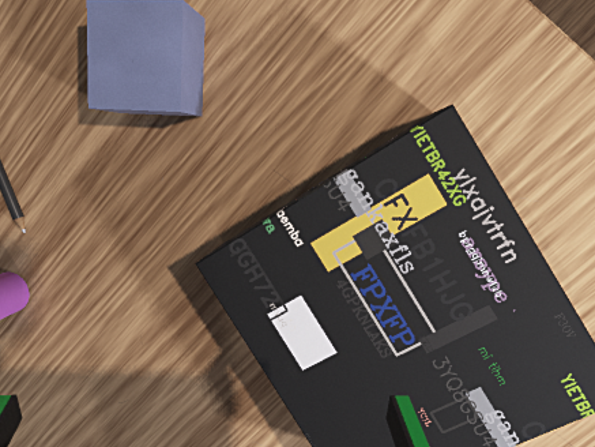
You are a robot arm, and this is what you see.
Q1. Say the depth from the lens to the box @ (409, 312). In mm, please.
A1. 231

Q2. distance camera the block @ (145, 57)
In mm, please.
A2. 245

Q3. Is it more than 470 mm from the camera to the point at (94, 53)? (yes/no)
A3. no

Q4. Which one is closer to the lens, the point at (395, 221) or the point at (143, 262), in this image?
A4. point at (395, 221)

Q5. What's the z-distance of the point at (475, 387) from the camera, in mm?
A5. 233

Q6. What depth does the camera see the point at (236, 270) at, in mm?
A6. 238

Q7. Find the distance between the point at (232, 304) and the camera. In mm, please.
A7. 240

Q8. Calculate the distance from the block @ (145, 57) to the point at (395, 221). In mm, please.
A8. 145

